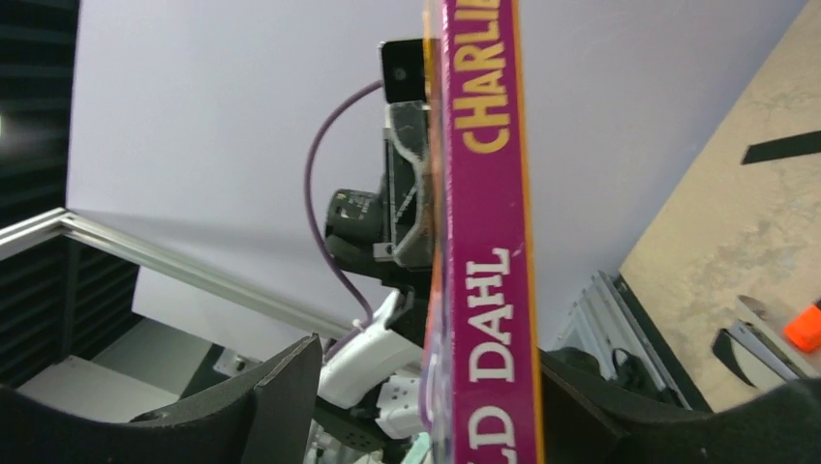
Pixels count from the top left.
how much distance between gripper fingers and the orange marker at (802, 331)
(Unit: mm) Tell me briefly.

The gap from the gripper tips to the orange marker at (802, 331) is around 374 millimetres.

